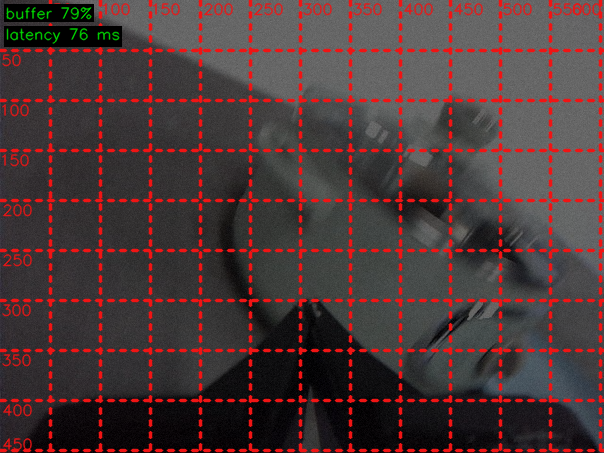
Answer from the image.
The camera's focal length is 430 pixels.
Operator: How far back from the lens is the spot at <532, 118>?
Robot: 36.6 inches
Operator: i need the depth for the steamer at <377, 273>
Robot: 10.0 inches
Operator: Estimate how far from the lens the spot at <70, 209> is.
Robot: 12.3 inches
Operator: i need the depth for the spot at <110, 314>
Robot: 10.3 inches
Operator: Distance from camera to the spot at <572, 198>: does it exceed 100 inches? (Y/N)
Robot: N
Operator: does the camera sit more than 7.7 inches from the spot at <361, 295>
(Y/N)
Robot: Y
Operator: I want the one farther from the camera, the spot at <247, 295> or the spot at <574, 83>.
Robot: the spot at <574, 83>
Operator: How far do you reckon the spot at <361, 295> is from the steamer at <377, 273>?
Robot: 0.7 inches
